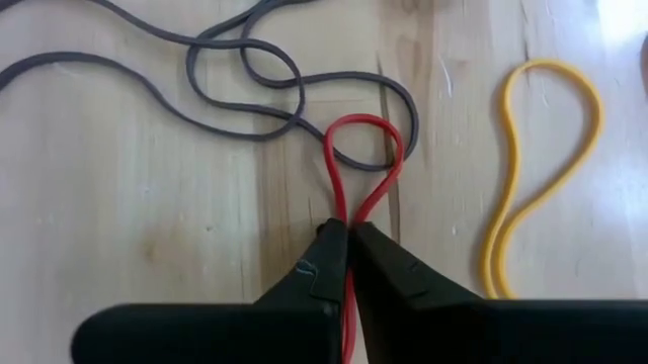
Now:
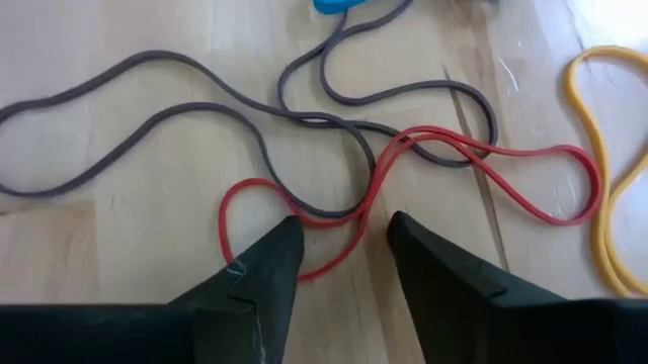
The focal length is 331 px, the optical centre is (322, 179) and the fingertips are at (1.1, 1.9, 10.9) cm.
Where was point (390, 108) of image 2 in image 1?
[312, 96]
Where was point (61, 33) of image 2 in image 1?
out of view
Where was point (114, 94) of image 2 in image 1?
out of view
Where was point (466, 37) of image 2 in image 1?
[408, 28]
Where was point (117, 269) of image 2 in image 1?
out of view
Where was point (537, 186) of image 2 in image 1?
[446, 200]
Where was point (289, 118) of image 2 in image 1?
[198, 94]
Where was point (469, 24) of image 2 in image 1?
[414, 12]
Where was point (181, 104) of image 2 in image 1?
[60, 51]
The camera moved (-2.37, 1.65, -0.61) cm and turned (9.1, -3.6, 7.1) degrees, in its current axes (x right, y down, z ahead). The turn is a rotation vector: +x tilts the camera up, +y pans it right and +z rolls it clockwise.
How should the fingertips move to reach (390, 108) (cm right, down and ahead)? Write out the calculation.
In image 1: (312, 96)
Lens distortion: small
Corrected for the turn = (312, 96) rotated by (-9.1, 3.6, -7.1) degrees = (326, 151)
Disparity in x = 326 - 390 = -64 px
Pixels from centre = 326 - 322 = 4 px
Depth = (focal length * move right - pixels from centre * move ahead) / disparity = (331 * (-2.37) - 4 * (-0.61)) / (-64) = (-784.47 - (-2.44)) / (-64) = -782.03 / (-64) = 12.2 cm
Right of the camera = (x - centre x) * depth / focal length = (390 - 322) * 12.2 / 331 = 2.5 cm
Down from the camera = (y - centre y) * depth / focal length = (108 - 179) * 12.2 / 331 = -2.6 cm
From the fingertips = (right, down, depth) - fingertips = (2.5, -2.6, 12.2) - (1.1, 1.9, 10.9) = (1.4, -4.5, 1.3) cm
Between the fingers? no
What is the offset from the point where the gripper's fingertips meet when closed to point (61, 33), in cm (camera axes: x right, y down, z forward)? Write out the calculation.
In image 1: out of view, so can't triangulate
Estimated depth: about 12.4 cm
Right of the camera: about -10.0 cm
Down from the camera: about -5.5 cm
From the fingertips = (right, down, depth) - fingertips = (-10.0, -5.5, 12.4) - (1.1, 1.9, 10.9) = (-11.1, -7.4, 1.5) cm
Between the fingers? no
